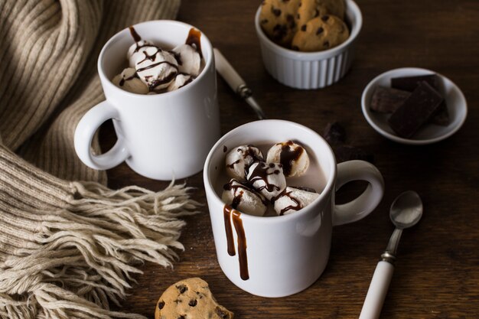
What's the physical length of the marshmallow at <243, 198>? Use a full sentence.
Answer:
Measured end to end, the marshmallow at <243, 198> is approximately 1.2 in.
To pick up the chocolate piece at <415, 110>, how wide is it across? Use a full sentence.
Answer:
From the image, the width of the chocolate piece at <415, 110> is estimated at 0.9 in.
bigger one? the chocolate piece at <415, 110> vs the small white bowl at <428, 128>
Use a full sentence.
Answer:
The larger object between the chocolate piece at <415, 110> and the small white bowl at <428, 128> turns out to be the small white bowl.
